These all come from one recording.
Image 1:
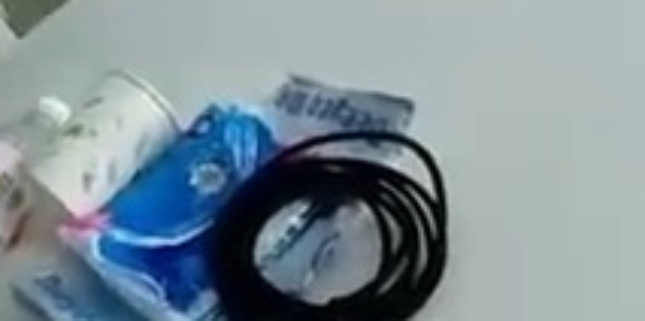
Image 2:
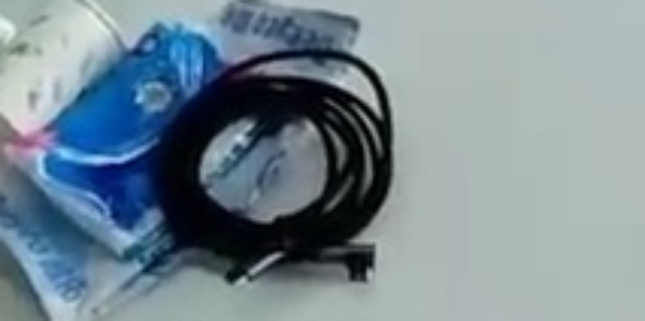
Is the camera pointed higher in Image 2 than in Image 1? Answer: No
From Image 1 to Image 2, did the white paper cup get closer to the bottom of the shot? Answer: No
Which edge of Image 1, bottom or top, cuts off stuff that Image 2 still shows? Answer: Bottom
